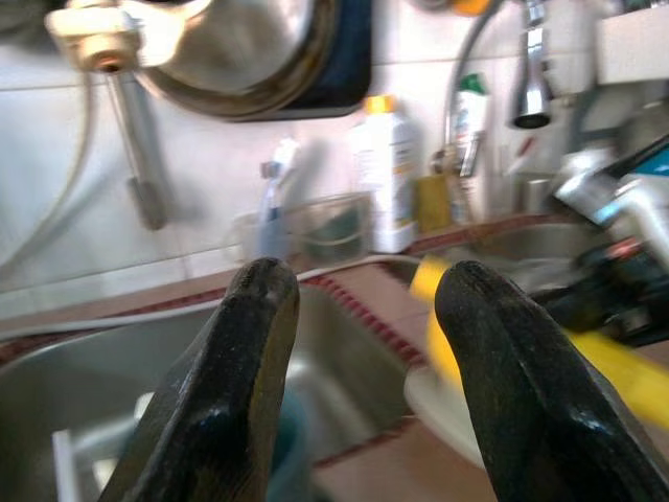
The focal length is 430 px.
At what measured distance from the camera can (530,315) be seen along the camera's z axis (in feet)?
0.238

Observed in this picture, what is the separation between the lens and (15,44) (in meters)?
0.484

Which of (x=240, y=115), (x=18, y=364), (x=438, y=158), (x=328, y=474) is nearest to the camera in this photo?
(x=328, y=474)

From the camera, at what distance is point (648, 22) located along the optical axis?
1.984ft

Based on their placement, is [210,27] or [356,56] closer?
[210,27]

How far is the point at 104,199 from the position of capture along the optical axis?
1.816ft

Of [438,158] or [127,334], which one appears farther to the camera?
[438,158]

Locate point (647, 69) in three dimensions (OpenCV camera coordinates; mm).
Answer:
(466, -269, 629)

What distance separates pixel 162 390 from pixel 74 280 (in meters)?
0.602

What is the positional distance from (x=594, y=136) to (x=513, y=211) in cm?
20.8

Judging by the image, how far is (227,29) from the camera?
1.641 ft

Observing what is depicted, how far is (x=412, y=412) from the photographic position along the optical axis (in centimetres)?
32.2

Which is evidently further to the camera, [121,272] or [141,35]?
[121,272]

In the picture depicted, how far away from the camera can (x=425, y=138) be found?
2.426 ft

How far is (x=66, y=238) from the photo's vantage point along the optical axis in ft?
1.799

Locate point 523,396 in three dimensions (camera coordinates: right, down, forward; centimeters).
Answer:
(2.9, 2.3, 6.4)

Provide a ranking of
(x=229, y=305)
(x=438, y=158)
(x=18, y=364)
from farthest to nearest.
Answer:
(x=438, y=158)
(x=18, y=364)
(x=229, y=305)

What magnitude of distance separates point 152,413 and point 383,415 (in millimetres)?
425

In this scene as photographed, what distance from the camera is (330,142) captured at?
26.28 inches

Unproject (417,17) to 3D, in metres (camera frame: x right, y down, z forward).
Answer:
(0.128, -0.376, 0.679)

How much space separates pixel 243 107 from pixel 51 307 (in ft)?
1.229

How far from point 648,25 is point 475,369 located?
29.75 inches

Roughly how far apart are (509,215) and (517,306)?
2.514 feet
